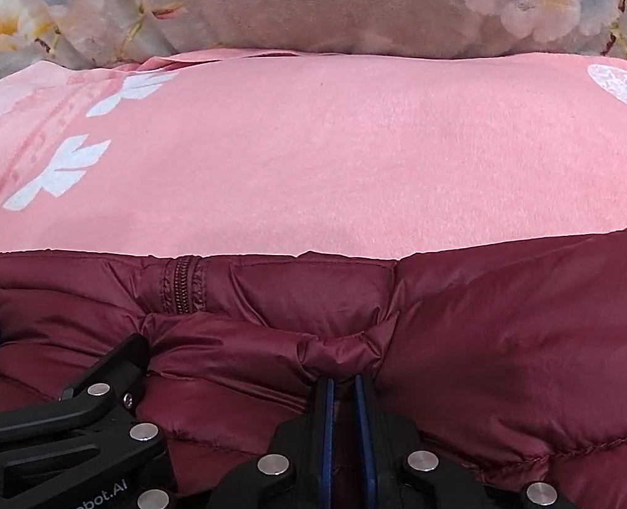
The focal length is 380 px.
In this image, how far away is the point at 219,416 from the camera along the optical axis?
0.107 metres

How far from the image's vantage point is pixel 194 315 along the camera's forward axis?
0.133m

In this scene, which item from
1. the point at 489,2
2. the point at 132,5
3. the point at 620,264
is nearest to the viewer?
the point at 620,264

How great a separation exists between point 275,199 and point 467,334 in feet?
0.496

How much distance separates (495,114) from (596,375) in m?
0.218

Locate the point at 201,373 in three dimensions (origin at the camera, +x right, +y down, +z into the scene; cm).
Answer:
(-3.7, 3.9, 11.9)

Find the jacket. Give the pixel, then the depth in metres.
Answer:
(554, 349), 0.084 metres

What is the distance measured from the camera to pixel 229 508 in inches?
2.28

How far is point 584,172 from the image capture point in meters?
0.196

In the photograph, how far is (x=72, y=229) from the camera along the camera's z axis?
0.243 m

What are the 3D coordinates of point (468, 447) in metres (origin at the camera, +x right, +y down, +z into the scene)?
(0.040, 0.049, 0.085)

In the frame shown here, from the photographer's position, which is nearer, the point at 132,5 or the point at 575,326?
the point at 575,326

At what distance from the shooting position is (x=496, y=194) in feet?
0.642

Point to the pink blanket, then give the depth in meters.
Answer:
[337,157], 0.244 meters

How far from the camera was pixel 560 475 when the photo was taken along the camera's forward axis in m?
0.071

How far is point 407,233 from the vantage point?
0.190 metres

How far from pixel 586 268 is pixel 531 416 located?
4.9 cm

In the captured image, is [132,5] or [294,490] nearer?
[294,490]
